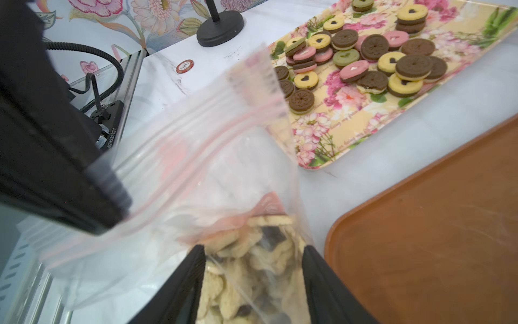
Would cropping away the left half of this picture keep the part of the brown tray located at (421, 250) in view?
yes
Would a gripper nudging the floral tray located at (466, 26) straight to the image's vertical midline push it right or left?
left
